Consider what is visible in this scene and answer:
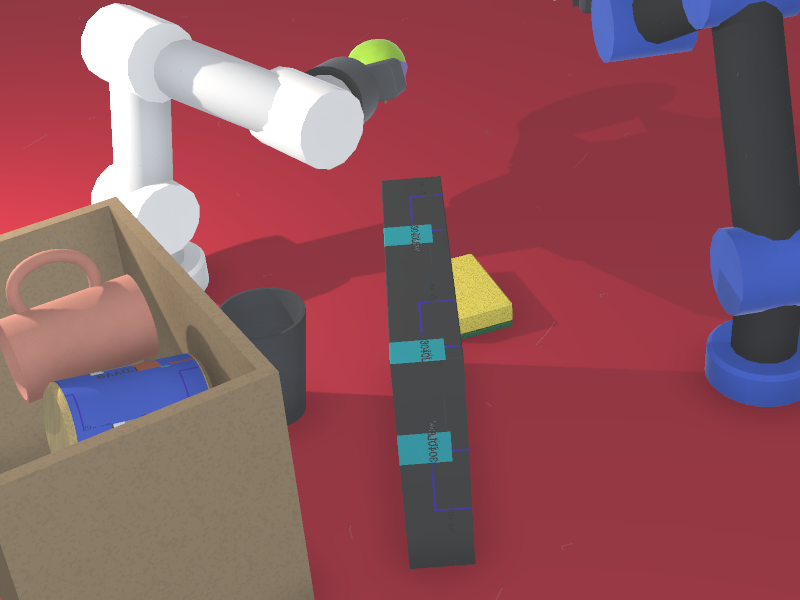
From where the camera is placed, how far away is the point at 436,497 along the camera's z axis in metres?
0.955

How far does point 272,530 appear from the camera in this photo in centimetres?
91.6

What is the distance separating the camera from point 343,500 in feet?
3.499

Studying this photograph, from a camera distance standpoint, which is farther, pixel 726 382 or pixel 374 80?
pixel 374 80

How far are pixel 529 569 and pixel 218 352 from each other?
292 millimetres

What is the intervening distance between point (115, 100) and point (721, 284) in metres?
0.589

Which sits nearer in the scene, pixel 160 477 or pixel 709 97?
pixel 160 477

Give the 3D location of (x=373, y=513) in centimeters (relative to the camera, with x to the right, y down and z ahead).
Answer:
(-2.2, 17.4, 105.1)

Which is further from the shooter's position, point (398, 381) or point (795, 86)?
point (795, 86)

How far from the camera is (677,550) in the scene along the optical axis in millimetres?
992

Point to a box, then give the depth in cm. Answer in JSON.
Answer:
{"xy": [427, 375], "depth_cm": 89.1}

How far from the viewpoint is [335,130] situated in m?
1.180

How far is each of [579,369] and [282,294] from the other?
283mm

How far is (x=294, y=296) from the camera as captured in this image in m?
1.133

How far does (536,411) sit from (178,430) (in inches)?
16.16

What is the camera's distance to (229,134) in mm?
1651

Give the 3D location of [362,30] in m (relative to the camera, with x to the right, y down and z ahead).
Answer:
(-0.056, -0.400, 1.907)

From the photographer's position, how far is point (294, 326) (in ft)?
3.587
